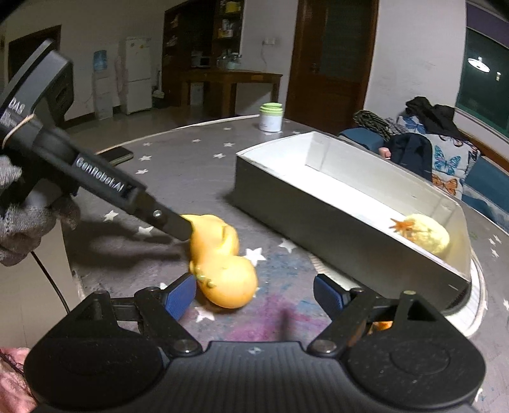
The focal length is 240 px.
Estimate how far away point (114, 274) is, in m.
0.203
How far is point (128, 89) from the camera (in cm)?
319.4
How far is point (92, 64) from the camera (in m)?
2.702
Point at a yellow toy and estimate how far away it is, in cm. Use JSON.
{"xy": [219, 257], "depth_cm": 17.9}
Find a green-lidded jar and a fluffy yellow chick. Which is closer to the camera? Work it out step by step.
Green-lidded jar: at (270, 117), depth ≈ 58.5 cm
Fluffy yellow chick: at (423, 233), depth ≈ 21.4 cm
Depths: 21.4 < 58.5
Closer to the camera: fluffy yellow chick
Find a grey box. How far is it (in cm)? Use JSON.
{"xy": [318, 209], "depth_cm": 21.9}
